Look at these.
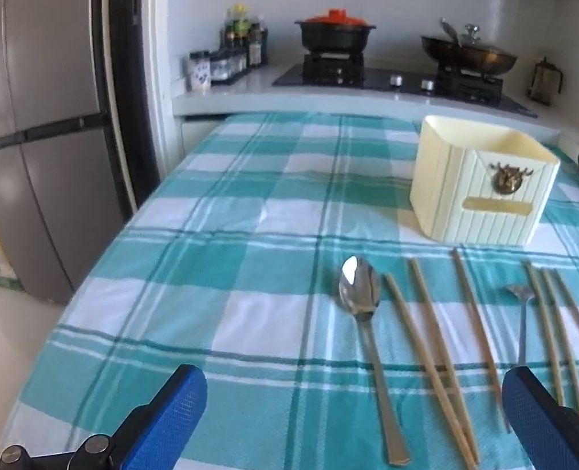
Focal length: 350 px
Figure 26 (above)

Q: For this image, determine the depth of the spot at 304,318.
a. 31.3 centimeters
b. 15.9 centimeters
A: a. 31.3 centimeters
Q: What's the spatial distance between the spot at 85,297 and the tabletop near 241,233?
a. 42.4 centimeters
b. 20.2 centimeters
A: b. 20.2 centimeters
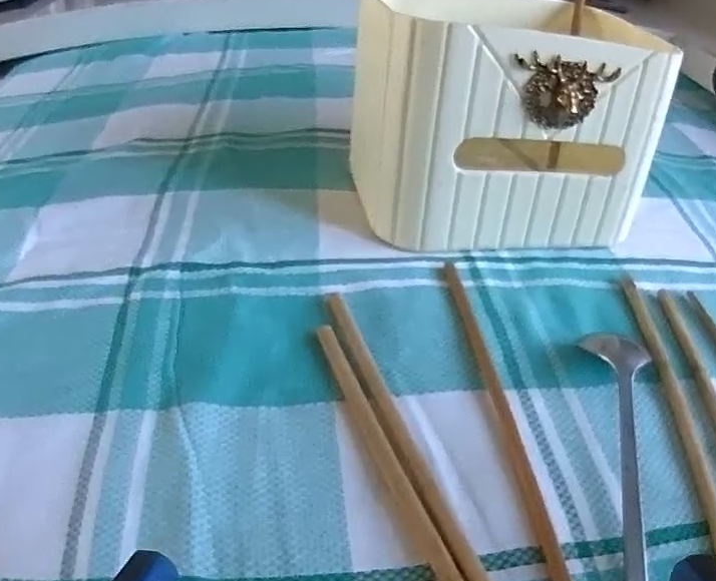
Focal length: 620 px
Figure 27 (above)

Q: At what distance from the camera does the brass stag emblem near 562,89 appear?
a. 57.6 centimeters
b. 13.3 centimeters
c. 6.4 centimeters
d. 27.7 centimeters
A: d. 27.7 centimeters
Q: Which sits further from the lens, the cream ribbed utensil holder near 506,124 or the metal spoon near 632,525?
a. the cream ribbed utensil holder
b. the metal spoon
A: a. the cream ribbed utensil holder
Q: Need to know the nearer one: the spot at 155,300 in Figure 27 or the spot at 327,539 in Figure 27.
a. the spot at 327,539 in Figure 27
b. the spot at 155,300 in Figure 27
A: a. the spot at 327,539 in Figure 27
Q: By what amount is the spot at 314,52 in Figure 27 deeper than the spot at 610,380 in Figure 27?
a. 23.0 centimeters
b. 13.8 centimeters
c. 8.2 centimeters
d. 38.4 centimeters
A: d. 38.4 centimeters
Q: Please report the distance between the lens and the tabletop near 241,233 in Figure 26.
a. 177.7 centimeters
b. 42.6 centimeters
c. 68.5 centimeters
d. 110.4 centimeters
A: b. 42.6 centimeters
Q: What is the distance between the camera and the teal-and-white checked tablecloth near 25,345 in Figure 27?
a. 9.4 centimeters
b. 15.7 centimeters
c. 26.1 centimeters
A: c. 26.1 centimeters
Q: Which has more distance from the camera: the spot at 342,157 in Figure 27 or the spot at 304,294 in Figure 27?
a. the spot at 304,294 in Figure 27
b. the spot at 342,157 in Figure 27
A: b. the spot at 342,157 in Figure 27
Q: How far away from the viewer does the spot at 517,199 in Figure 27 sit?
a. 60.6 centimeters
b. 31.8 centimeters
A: b. 31.8 centimeters
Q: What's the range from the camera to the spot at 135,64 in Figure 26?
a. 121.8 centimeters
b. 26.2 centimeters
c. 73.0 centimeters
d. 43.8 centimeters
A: c. 73.0 centimeters
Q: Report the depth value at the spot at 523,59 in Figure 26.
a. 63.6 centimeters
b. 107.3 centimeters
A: b. 107.3 centimeters
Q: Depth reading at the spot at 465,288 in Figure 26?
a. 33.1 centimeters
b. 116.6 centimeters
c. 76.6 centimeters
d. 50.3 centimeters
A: a. 33.1 centimeters
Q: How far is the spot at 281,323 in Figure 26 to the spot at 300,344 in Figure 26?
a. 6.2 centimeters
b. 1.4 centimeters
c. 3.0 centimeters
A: c. 3.0 centimeters
